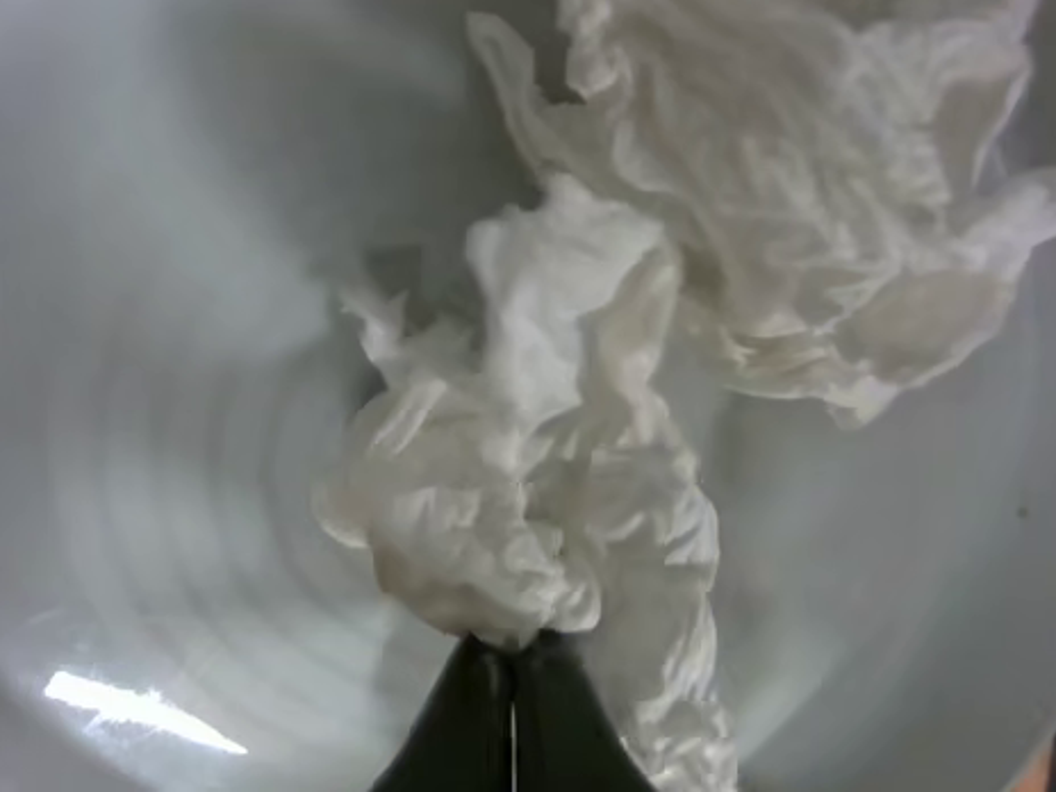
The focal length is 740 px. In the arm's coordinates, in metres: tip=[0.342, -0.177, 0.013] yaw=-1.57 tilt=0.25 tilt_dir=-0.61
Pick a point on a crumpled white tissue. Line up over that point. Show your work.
Crumpled white tissue: pixel (529, 463)
Where the gripper would land: (497, 576)
Offset right in the image ≈ 0.003 m
Offset up in the image ≈ 0.023 m
Image right, in the arm's axes = (cos(yaw), sin(yaw)) = (cos(-1.57), sin(-1.57)) = (0.001, -1.000)
Image up, in the arm's axes = (-sin(yaw), cos(yaw)) = (1.000, 0.001)
Move = offset right * image right + offset up * image up = 0.003 * (0.001, -1.000) + 0.023 * (1.000, 0.001) = (0.023, -0.003) m
Goal = tip + move = (0.342, -0.177) + (0.023, -0.003) = (0.365, -0.180) m
Length of the move = sqrt(0.023^2 + (-0.003)^2) = 0.023 m
Lined up to begin with (within 0.02 m)? 0.023 >= 0.02, so no
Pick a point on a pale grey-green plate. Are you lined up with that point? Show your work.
Pale grey-green plate: pixel (42, 360)
Where the gripper would land: (497, 576)
Offset right in the image ≈ -0.059 m
Offset up in the image ≈ 0.036 m
Image right, in the arm's axes = (cos(yaw), sin(yaw)) = (cos(-1.57), sin(-1.57)) = (0.001, -1.000)
Image up, in the arm's axes = (-sin(yaw), cos(yaw)) = (1.000, 0.001)
Move = offset right * image right + offset up * image up = -0.059 * (0.001, -1.000) + 0.036 * (1.000, 0.001) = (0.036, 0.059) m
Goal = tip + move = (0.342, -0.177) + (0.036, 0.059) = (0.378, -0.118) m
Length of the move = sqrt(0.036^2 + 0.059^2) = 0.069 m
Lined up (within 0.02 m)? 0.069 >= 0.02, so no
